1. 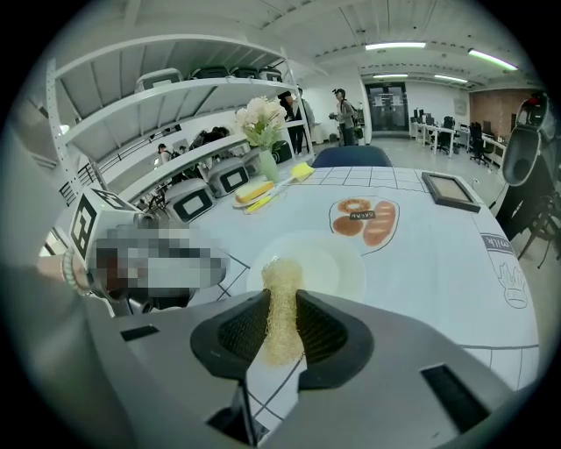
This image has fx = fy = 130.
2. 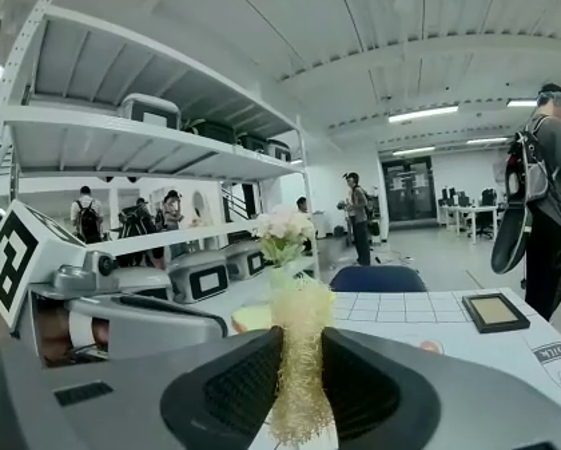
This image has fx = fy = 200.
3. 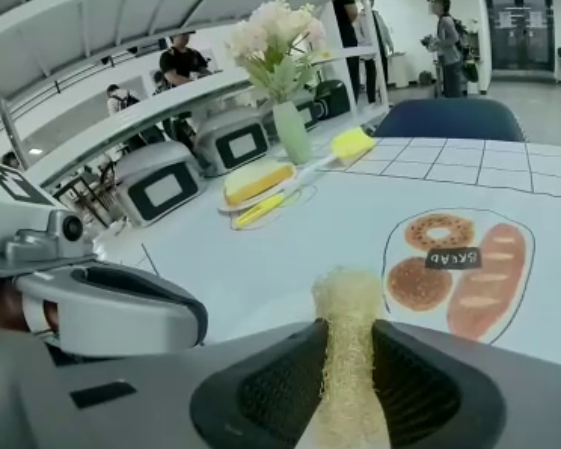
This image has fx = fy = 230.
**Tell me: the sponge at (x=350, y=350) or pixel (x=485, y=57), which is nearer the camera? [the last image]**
the sponge at (x=350, y=350)

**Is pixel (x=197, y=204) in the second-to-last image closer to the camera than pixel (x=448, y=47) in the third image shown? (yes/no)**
no

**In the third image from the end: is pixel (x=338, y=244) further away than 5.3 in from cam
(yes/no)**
yes

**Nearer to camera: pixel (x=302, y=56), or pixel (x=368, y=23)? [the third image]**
pixel (x=302, y=56)

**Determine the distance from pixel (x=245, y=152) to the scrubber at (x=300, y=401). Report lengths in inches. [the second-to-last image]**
roughly 48.0 in

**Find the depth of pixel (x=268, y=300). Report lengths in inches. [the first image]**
roughly 3.9 in

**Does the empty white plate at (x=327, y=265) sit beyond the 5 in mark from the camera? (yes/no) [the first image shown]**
yes

